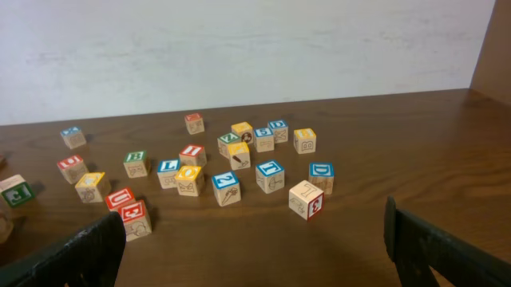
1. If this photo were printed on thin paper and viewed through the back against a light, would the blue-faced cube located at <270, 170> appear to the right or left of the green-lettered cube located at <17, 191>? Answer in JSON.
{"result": "left"}
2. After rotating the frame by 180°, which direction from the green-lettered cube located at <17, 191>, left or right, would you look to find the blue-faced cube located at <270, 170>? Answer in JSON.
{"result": "left"}
